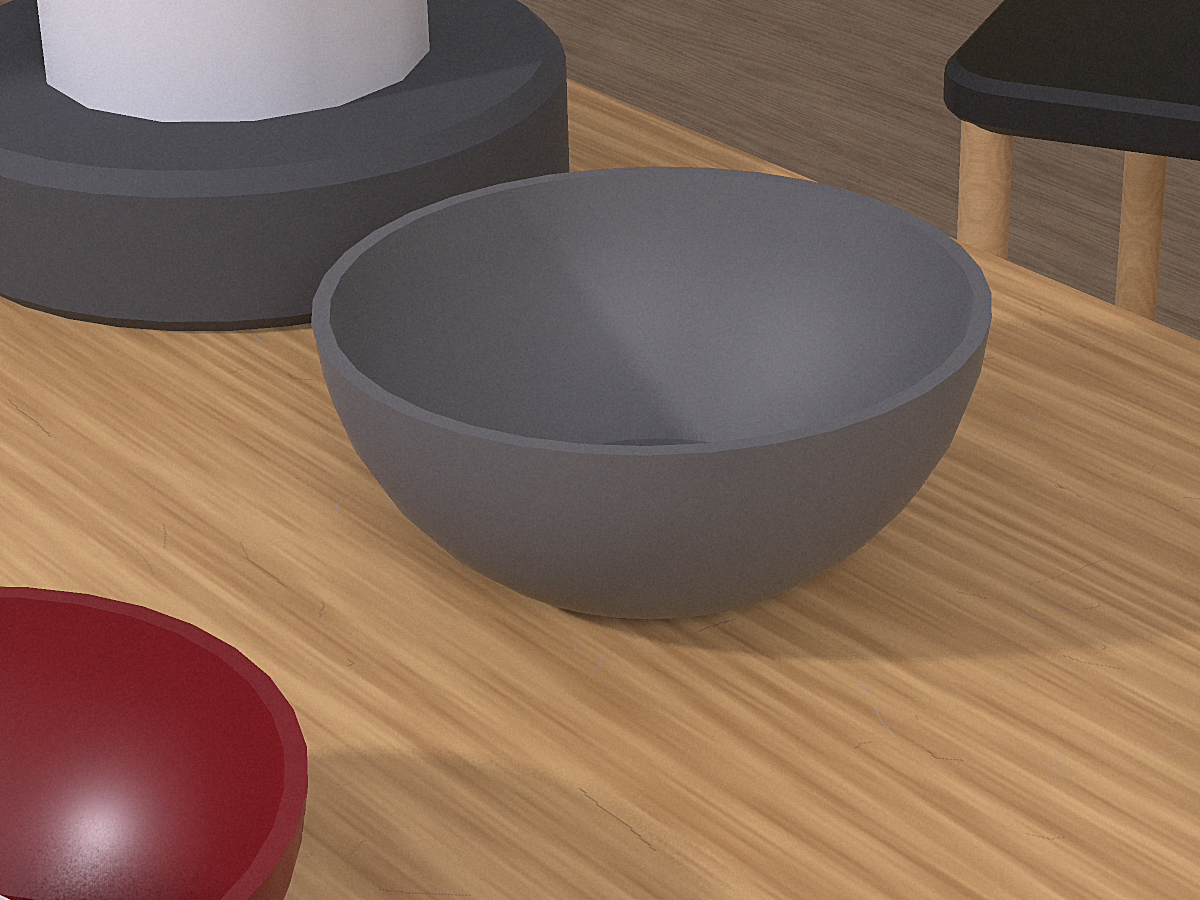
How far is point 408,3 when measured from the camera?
0.610 m

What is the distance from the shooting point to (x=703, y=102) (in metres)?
2.777

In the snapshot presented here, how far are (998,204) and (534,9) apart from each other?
1.524 metres

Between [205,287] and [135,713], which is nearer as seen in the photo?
[135,713]

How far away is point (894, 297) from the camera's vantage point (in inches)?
20.15

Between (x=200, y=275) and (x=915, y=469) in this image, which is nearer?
(x=915, y=469)

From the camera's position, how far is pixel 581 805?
43.6 centimetres

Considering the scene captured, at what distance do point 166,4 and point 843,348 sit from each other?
0.529 feet

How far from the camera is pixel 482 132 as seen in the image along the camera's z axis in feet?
1.940

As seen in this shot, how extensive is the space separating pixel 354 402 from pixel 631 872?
9.0 cm

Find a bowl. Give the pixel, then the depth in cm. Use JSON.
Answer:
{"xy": [652, 361], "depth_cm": 53.4}

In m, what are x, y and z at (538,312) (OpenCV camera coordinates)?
(-0.011, -0.025, 0.531)

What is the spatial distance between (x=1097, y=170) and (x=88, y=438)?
2145mm

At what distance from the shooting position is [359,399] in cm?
45.6

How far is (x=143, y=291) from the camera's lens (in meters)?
0.579

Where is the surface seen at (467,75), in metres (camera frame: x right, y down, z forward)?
(-0.028, -0.079, 0.613)

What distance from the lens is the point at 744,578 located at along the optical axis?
456mm

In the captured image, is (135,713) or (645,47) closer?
(135,713)
